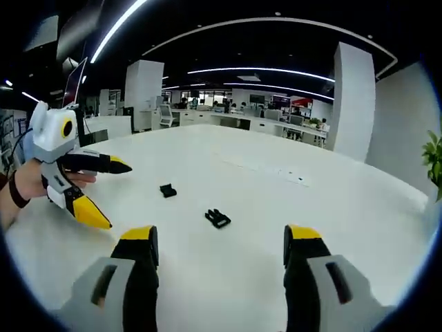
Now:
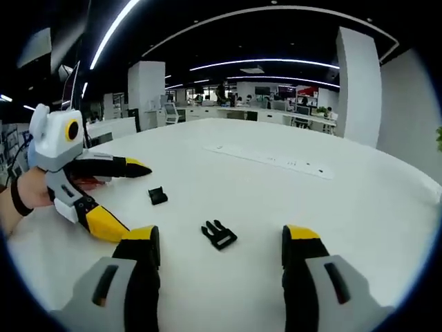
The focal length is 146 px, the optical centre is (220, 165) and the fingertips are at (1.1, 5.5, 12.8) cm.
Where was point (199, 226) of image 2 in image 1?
[202, 213]
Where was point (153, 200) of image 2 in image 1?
[165, 194]
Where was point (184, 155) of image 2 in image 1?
[181, 159]
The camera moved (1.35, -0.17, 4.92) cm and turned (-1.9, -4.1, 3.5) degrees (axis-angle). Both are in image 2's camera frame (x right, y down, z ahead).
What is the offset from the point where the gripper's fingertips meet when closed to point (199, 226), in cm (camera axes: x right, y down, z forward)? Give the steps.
Same point in image 1: (202, 213)
Lens distortion: too large to triangulate
Estimated depth: about 12.8 cm
Right of the camera: about -2.0 cm
Down from the camera: about 5.8 cm
From the fingertips = (right, down, depth) - fingertips = (-2.0, 5.8, 12.8) - (1.1, 5.5, 12.8) = (-3.1, 0.3, 0.0) cm
Between the fingers? maybe
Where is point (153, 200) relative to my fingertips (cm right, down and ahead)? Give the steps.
Same point in image 1: (165, 194)
Lens distortion: small
Corrected for the turn = (165, 194) rotated by (1.9, 4.1, -3.5) degrees = (179, 191)
Parallax in x = 179 - 153 = 26 px
Pixels from centre = 179 - 220 = -41 px
Depth = (focal length * move right - pixels from centre * move ahead) / parallax = (146 * 1.35 - (-41) * 4.92) / 26 = (197.1 - (-201.72)) / 26 = 398.82 / 26 = 15.3 cm
Right of the camera: about -7.7 cm
Down from the camera: about 4.1 cm
From the fingertips = (right, down, depth) - fingertips = (-7.7, 4.1, 15.3) - (1.1, 5.5, 12.8) = (-8.8, -1.4, 2.5) cm
Between the fingers? no
